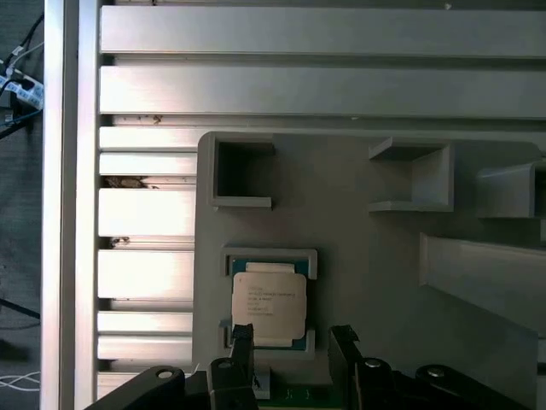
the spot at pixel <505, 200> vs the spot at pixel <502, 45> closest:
spot at pixel <505, 200>
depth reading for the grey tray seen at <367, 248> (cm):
21.1
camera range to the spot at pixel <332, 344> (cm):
14.4
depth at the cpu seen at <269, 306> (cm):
19.6
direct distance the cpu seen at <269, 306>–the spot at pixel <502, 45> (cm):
22.4
